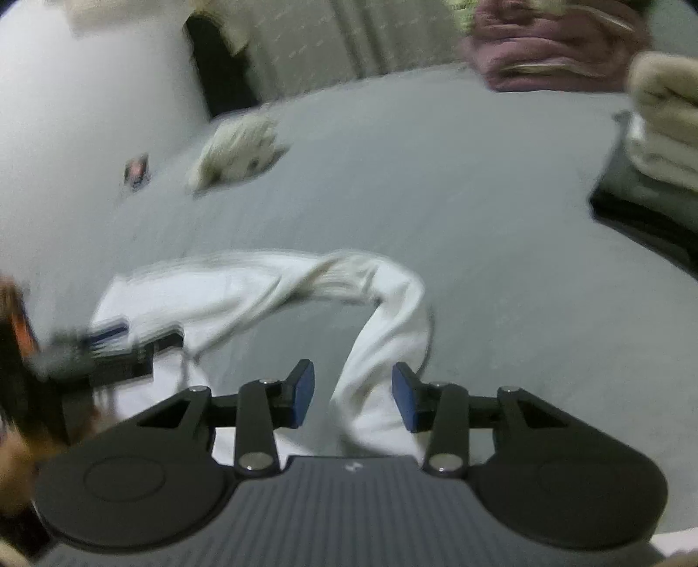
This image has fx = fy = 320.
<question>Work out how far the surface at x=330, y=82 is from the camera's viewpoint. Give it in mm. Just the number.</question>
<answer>2094</answer>
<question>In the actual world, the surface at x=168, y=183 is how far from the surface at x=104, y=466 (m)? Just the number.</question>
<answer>1.013</answer>
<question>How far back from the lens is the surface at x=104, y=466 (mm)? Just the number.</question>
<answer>43</answer>
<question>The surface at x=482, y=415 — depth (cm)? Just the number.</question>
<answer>8.2</answer>
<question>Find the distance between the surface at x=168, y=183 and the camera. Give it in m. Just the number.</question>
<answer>0.842</answer>
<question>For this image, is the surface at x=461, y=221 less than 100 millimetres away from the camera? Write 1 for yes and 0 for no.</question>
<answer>0</answer>
